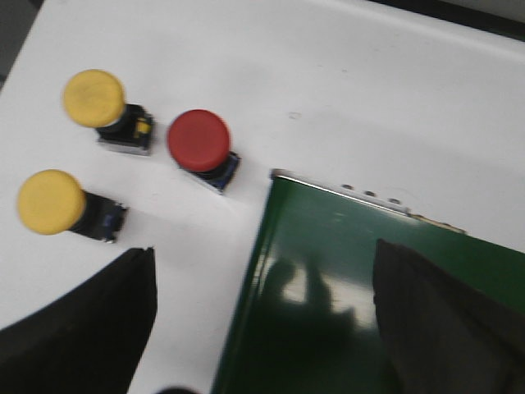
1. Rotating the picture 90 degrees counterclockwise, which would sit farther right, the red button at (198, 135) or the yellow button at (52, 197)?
the yellow button
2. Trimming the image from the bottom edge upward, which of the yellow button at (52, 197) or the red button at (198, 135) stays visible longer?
the red button
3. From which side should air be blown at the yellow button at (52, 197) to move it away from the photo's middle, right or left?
right
